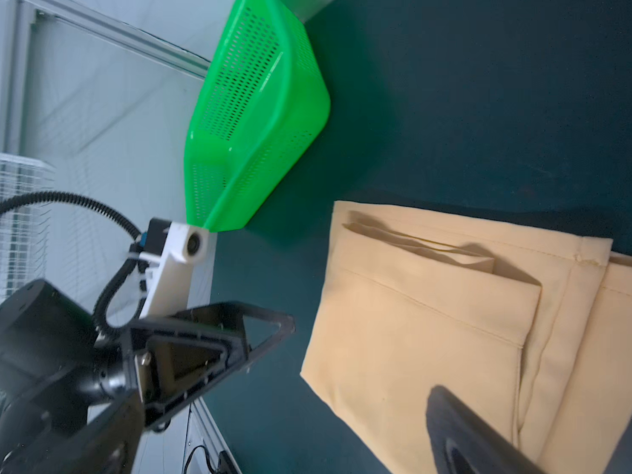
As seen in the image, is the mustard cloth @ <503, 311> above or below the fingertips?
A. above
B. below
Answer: A
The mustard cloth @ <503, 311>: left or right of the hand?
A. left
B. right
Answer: B
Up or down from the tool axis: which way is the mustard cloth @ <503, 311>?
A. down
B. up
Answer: A
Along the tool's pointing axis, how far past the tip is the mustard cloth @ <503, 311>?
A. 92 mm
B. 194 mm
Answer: A
